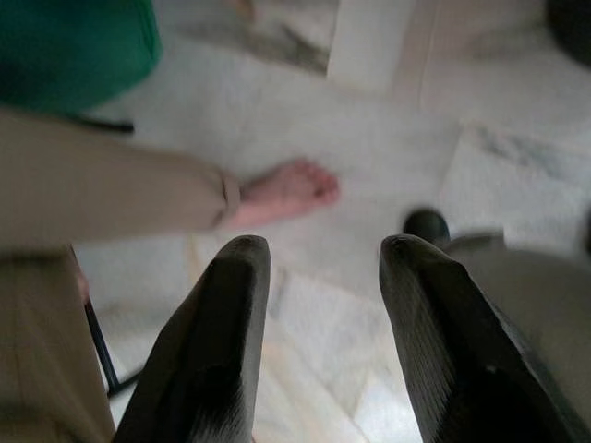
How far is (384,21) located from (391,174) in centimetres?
24.8

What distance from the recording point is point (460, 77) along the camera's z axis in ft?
1.907

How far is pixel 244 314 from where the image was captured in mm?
64

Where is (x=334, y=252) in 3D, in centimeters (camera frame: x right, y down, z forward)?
(6.1, 5.4, 63.9)

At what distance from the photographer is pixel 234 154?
675 millimetres

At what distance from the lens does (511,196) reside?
0.573 m

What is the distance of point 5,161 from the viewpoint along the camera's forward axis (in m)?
0.236

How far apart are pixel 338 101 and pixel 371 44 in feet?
0.344

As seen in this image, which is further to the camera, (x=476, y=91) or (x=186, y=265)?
(x=186, y=265)

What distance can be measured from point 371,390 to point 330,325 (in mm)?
132

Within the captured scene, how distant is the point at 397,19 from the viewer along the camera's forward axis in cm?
59.7

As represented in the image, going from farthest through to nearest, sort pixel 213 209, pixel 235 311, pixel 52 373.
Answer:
pixel 213 209 > pixel 52 373 > pixel 235 311

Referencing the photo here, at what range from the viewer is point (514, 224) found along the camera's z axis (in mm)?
574

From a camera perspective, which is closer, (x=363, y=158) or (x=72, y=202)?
(x=72, y=202)

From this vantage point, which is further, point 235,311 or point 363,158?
point 363,158

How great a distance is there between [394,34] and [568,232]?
1.335 ft

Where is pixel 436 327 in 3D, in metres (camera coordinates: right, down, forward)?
(0.024, 0.018, 0.065)

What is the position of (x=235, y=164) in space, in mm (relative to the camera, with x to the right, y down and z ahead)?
(-114, -101, 675)

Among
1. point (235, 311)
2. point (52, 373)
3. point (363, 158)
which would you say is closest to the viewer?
point (235, 311)

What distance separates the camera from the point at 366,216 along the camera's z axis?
62.5 centimetres

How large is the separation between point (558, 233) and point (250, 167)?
1.650 ft

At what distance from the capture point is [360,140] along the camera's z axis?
621mm

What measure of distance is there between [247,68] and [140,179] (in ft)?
1.263
